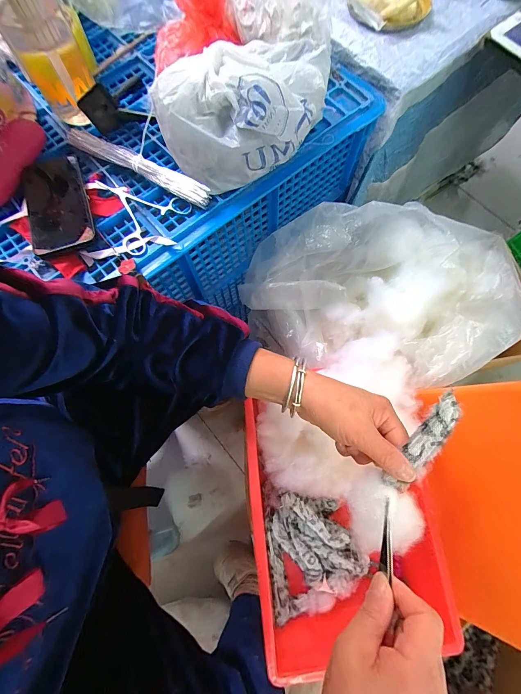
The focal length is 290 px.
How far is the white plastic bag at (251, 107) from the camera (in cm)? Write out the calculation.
Edges: (149, 92), (327, 91)
Real size ~ 23.5 cm
Apparent size = sqrt((327 - 149)**2 + (92 - 91)**2) = 178 px
Distance = focal length * real size / apparent size = 290 * 23.5 / 178 = 38.3 cm
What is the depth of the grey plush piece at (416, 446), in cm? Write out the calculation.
Edges: (457, 400), (392, 487)
Real size ~ 10.1 cm
Apparent size = sqrt((457 - 392)**2 + (487 - 400)**2) = 109 px
Distance = focal length * real size / apparent size = 290 * 10.1 / 109 = 26.9 cm
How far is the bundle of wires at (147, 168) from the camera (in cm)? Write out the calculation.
Edges: (66, 131), (210, 200)
Real size ~ 23.3 cm
Apparent size = sqrt((210 - 66)**2 + (200 - 131)**2) = 160 px
Distance = focal length * real size / apparent size = 290 * 23.3 / 160 = 42.2 cm
